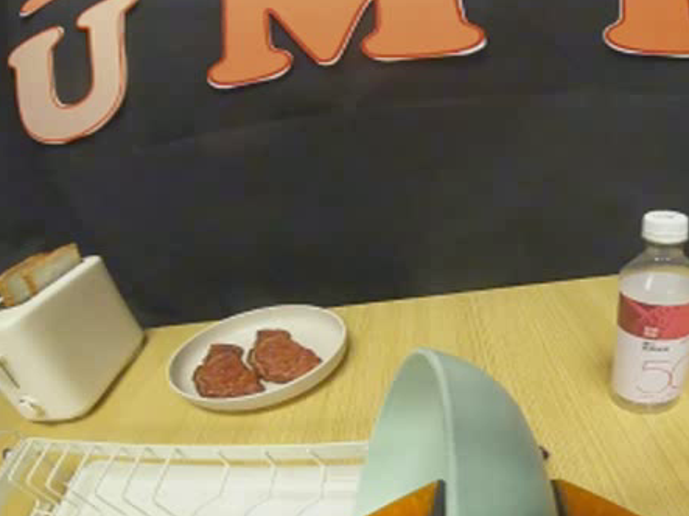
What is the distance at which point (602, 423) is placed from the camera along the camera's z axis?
325 mm

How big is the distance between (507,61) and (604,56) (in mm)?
118

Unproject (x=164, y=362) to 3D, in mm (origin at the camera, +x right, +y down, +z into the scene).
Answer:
(-228, 138, 591)

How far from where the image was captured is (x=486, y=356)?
0.461 m

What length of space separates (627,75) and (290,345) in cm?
53.0

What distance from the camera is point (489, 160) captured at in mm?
589

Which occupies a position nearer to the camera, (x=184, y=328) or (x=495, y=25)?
(x=495, y=25)

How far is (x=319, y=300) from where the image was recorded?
0.707m

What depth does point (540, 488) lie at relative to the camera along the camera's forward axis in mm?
96

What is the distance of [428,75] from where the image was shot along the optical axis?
0.563 metres

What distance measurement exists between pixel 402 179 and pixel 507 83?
0.185 m

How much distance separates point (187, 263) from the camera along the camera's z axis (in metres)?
0.726

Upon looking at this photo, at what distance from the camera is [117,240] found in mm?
737

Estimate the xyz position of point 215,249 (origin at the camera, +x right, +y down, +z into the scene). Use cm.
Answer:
(-18.4, -1.7, 70.7)

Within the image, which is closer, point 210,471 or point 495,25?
point 210,471

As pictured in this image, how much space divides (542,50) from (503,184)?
19.7 cm

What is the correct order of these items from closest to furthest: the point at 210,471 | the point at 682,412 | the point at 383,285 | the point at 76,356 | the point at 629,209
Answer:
the point at 682,412 → the point at 210,471 → the point at 76,356 → the point at 629,209 → the point at 383,285
